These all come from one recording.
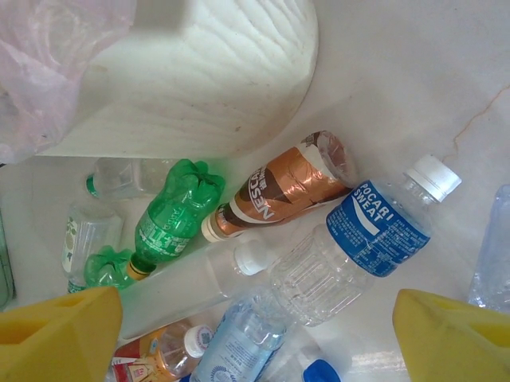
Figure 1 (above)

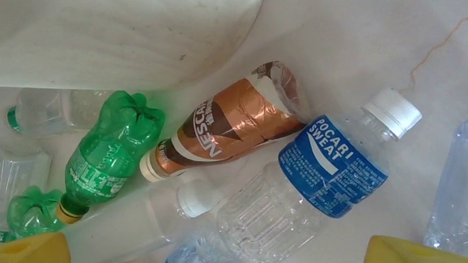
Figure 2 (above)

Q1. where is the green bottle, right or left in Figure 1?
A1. left

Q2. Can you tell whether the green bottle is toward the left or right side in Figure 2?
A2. left

